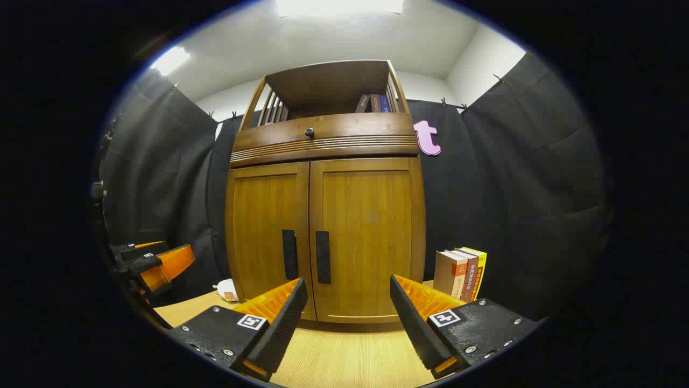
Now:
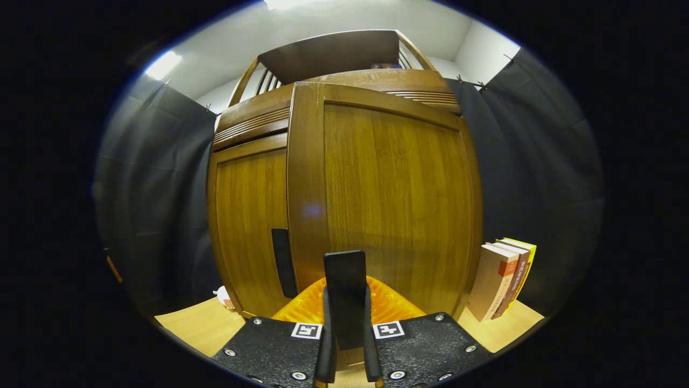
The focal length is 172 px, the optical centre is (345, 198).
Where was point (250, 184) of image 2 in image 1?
[264, 197]
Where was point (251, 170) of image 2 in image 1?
[264, 187]
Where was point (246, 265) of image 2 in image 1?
[255, 258]
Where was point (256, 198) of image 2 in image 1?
[269, 208]
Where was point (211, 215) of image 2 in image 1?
[228, 219]
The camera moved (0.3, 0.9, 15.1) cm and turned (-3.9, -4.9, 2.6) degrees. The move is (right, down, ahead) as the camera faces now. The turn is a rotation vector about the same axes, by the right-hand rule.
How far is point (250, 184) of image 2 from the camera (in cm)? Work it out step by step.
Match in image 1: (264, 197)
Lens distortion: too large to triangulate
Depth: about 30.6 cm
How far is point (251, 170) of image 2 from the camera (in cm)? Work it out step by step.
Match in image 1: (264, 187)
Lens distortion: too large to triangulate
Depth: about 30.7 cm
